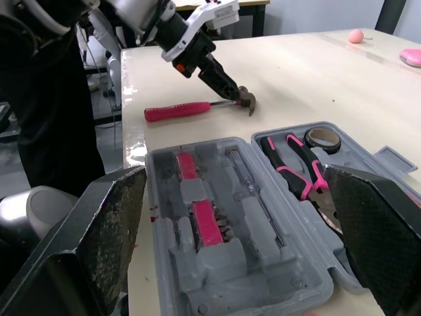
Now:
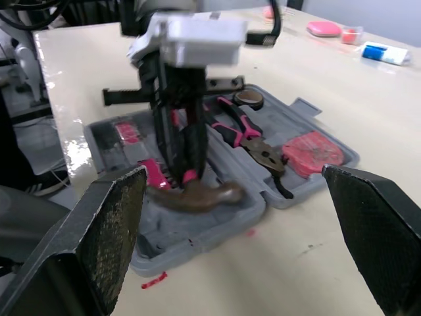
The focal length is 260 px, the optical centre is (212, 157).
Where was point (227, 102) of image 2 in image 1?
[298, 141]
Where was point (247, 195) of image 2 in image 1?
[311, 268]
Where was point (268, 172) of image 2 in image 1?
[340, 240]
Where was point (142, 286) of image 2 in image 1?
out of view
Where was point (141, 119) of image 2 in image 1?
[203, 150]
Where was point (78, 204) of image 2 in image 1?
on the gripper
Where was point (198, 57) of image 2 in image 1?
moved
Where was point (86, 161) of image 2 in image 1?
hidden
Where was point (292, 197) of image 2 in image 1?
hidden
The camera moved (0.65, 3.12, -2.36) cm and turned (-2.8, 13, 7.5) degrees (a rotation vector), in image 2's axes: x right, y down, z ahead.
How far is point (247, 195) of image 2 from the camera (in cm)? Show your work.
Match in image 1: (311, 268)
Lens distortion: small
Corrected for the turn = (311, 268) rotated by (2.8, -13, -7.5) degrees = (258, 238)
Parallax in y = 238 - 195 = 43 px
Pixels from centre = 238 - 157 = 81 px
Depth = (focal length * move down - pixels from centre * move ahead) / parallax = (260 * 3.12 - 81 * (-2.36)) / 43 = (811.2 - (-191.16)) / 43 = 1002.36 / 43 = 23.3 cm
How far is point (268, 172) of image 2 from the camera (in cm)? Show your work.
Match in image 1: (340, 240)
Lens distortion: small
Corrected for the turn = (340, 240) rotated by (2.8, -13, -7.5) degrees = (280, 208)
Parallax in y = 208 - 172 = 36 px
Pixels from centre = 208 - 157 = 51 px
Depth = (focal length * move down - pixels from centre * move ahead) / parallax = (260 * 3.12 - 51 * (-2.36)) / 36 = (811.2 - (-120.36)) / 36 = 931.56 / 36 = 25.9 cm
